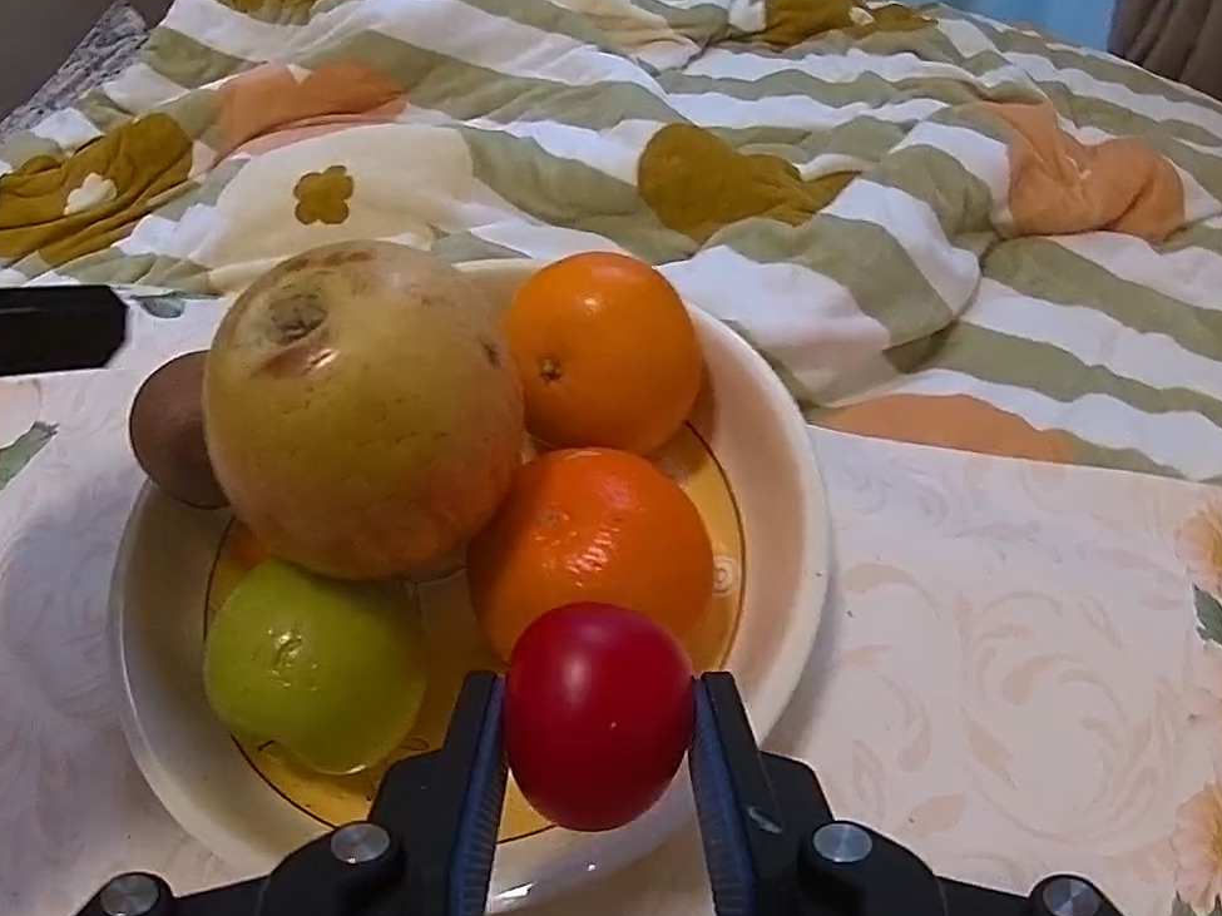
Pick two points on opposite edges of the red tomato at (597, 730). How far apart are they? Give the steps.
Actual size ≈ 3.6 cm
Opposite edges: (597, 603), (597, 830)
Size in pixels = 830 - 603 = 227 px
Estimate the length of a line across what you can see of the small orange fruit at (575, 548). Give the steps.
Actual size ≈ 5.5 cm
Opposite edges: (468, 561), (707, 534)
Size in pixels = √((707 - 468)² + (561 - 534)²) = 241 px
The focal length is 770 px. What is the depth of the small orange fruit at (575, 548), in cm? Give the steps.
Depth = focal length · actual size / size in pixels = 770 · 5.5 / 241 = 17.6 cm
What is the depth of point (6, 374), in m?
0.125
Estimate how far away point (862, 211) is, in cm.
49.3
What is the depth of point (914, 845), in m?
0.163
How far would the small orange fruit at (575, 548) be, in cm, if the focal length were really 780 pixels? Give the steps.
Depth = focal length · actual size / size in pixels = 780 · 5.5 / 241 = 17.8 cm
